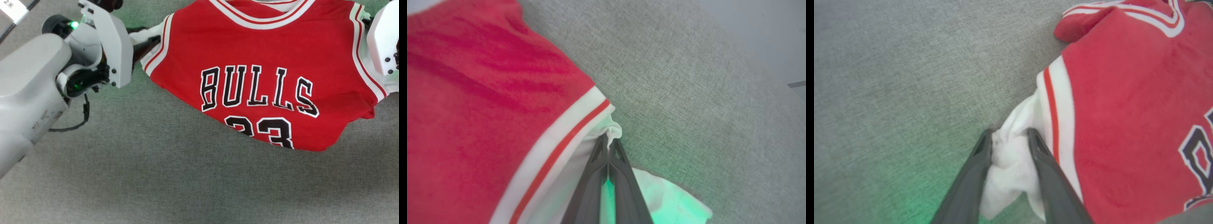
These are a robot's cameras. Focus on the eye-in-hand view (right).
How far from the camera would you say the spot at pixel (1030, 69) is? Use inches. Somewhere near 5 in.
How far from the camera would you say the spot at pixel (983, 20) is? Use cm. It's about 13 cm away.
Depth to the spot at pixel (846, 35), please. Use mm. It's 101 mm away.
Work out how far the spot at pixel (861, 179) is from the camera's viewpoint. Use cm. It's about 8 cm away.
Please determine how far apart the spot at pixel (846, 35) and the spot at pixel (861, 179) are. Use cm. Around 10 cm, point to point.
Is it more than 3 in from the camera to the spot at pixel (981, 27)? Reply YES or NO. YES
